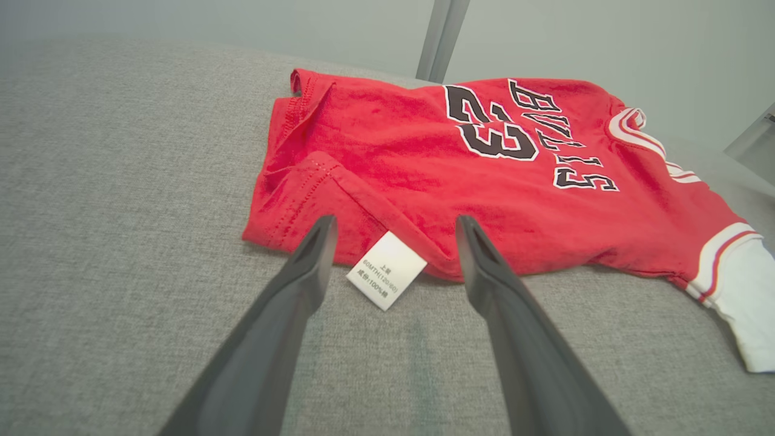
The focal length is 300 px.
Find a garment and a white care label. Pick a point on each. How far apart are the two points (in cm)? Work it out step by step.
Garment: pixel (523, 153), depth ≈ 25.5 cm
White care label: pixel (383, 273), depth ≈ 14.4 cm
Offset across the image ≈ 14.3 cm
Depth offset = 25.5 - 14.4 = 11.1 cm
Distance = √(offset across the image² + depth offset²) = √(14.3² + 11.1²) = 18.1 cm
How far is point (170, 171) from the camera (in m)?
0.17
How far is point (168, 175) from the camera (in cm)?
17.1
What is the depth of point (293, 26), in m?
0.59
